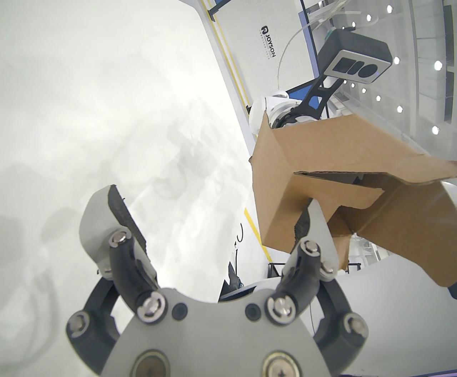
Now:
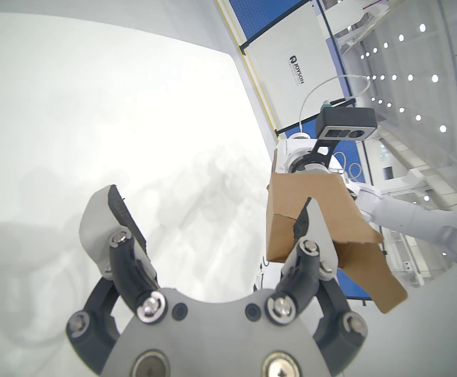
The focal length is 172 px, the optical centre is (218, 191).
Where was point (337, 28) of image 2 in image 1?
[308, 2]
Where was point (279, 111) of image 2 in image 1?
[250, 86]
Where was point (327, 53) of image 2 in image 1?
[299, 26]
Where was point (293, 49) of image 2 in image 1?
[265, 19]
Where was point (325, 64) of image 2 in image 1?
[296, 38]
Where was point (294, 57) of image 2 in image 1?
[265, 27]
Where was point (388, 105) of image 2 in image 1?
[352, 85]
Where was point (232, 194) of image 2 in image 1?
[200, 167]
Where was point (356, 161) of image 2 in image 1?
hidden
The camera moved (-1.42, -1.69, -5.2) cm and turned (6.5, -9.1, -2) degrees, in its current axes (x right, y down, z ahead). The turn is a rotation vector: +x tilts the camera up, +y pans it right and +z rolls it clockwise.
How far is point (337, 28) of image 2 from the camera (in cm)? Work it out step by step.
Match in image 1: (308, 2)
Lens distortion: too large to triangulate
Depth by eye ≈ 311.7 cm
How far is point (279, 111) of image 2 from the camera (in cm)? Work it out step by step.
Match in image 1: (250, 86)
Lens distortion: small
Corrected for the turn = (250, 86) rotated by (-6.5, 9.1, 2) degrees = (280, 109)
Shift in y = 109 - 111 = -2 px, too small to triangulate
Depth by eye ≈ 283.1 cm
